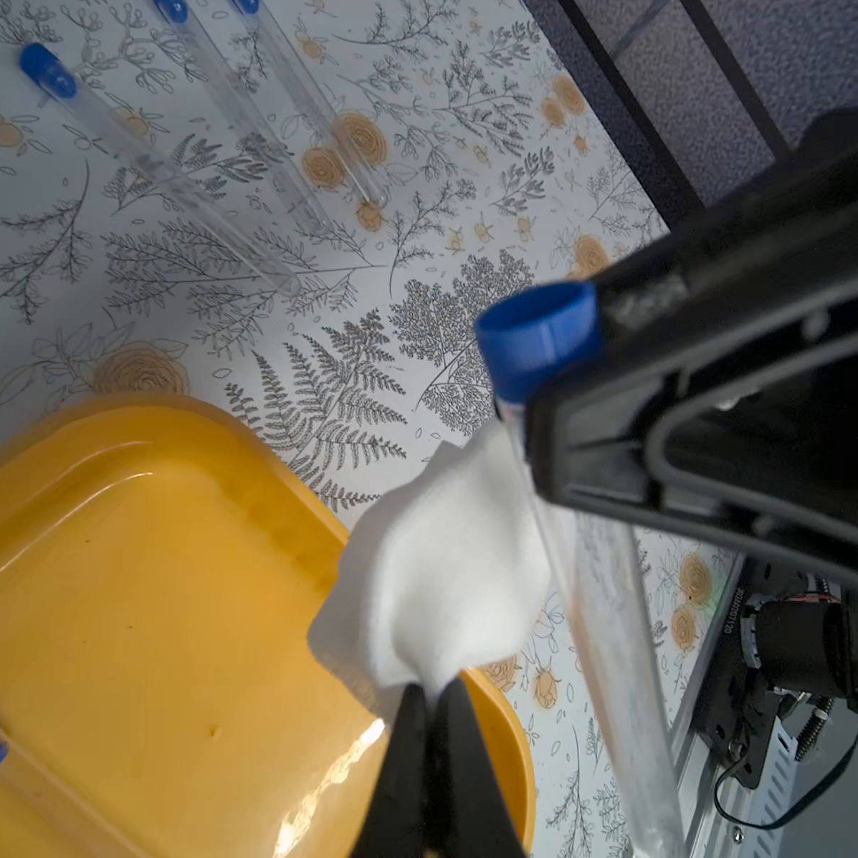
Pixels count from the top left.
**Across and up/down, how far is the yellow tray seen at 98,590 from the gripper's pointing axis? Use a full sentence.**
To line the gripper up with the yellow tray seen at 98,590 in its own frame, it should move 0.138 meters left and 0.061 meters down.

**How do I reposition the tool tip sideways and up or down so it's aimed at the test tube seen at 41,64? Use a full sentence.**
To line the gripper up with the test tube seen at 41,64, it should move 0.188 meters left and 0.128 meters up.

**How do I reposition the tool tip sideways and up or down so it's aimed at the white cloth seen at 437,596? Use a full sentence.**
To line the gripper up with the white cloth, it should move 0.002 meters right and 0.019 meters up.

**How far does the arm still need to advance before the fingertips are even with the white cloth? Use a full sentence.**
In the pointing direction, the distance still to close between the jaws and the white cloth is 0.007 meters.

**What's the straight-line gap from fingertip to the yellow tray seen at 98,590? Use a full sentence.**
The gap from the gripper tips to the yellow tray is around 0.175 meters.

